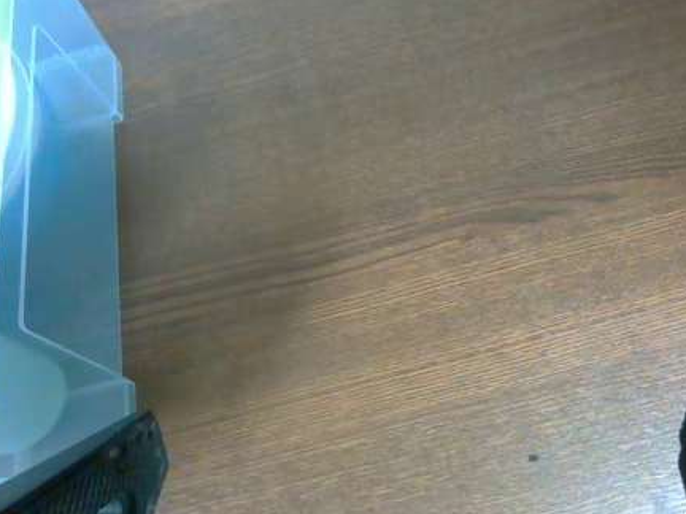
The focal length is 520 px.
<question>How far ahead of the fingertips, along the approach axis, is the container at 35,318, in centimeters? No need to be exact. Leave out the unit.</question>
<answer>13</answer>
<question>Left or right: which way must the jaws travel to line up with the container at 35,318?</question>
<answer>left</answer>
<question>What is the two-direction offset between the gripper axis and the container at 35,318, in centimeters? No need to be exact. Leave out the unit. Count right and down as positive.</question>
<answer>[-18, 6]</answer>
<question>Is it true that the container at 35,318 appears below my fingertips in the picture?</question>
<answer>no</answer>
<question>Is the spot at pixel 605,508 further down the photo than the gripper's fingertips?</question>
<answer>yes</answer>
